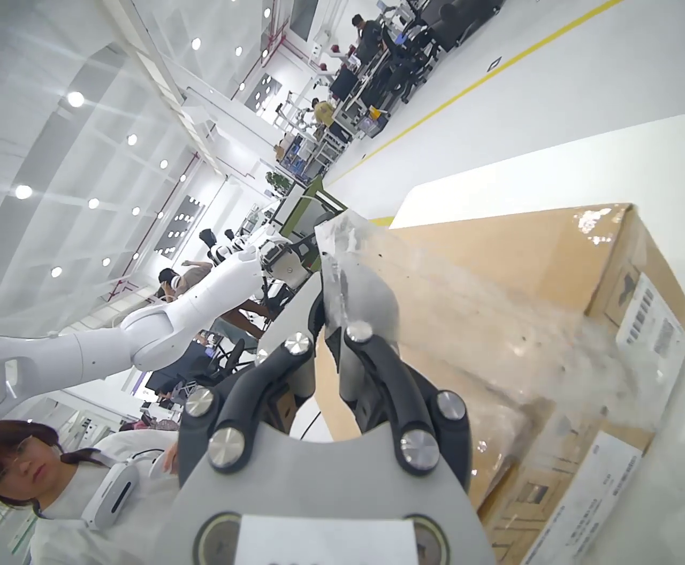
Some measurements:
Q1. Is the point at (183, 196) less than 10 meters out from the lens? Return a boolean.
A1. true

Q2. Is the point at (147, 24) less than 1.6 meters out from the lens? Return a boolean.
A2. false

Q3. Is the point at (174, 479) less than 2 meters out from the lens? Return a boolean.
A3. true

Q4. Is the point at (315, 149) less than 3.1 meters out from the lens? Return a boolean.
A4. false

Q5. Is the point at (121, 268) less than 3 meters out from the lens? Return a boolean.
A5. false

